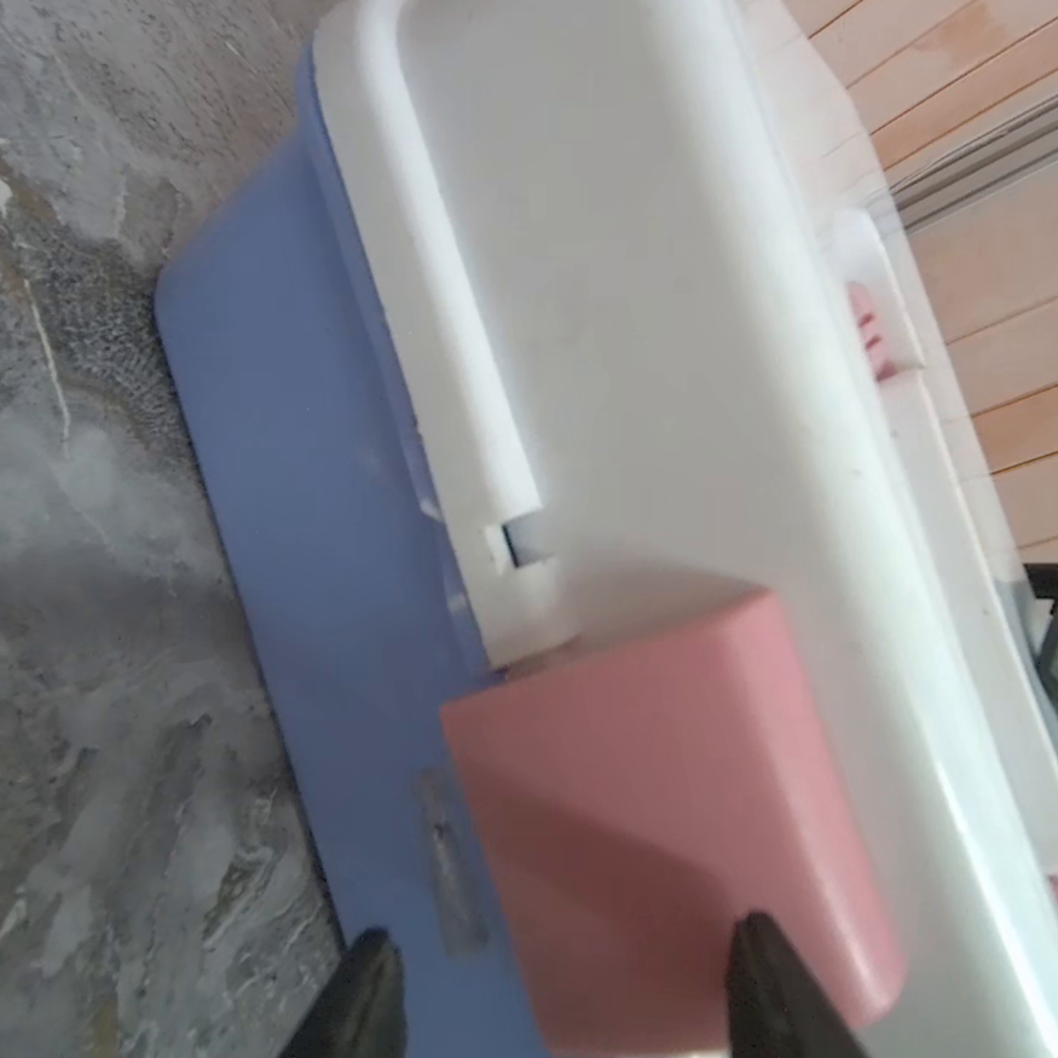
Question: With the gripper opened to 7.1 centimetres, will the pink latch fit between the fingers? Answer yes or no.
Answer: Yes

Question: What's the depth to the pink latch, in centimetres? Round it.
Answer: About 10 centimetres

